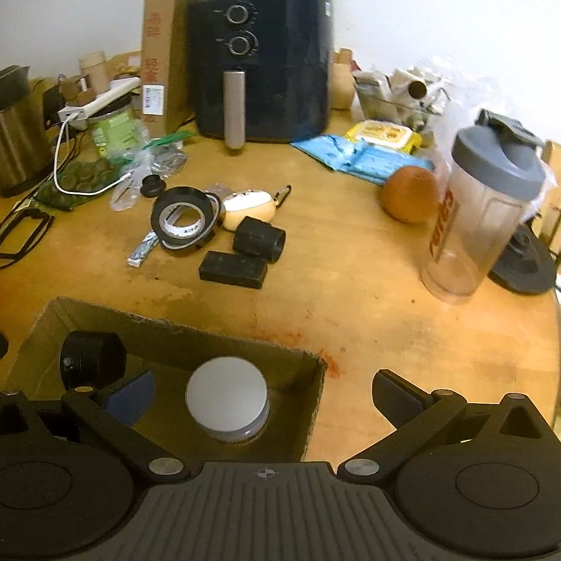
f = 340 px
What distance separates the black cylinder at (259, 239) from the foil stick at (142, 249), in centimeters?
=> 14.6
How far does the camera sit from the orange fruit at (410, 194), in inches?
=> 15.0
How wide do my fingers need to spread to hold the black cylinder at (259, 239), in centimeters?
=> 5.5
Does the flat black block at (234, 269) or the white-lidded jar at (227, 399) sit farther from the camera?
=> flat black block
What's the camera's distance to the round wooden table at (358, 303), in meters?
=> 0.336
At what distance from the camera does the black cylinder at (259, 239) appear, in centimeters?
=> 34.9
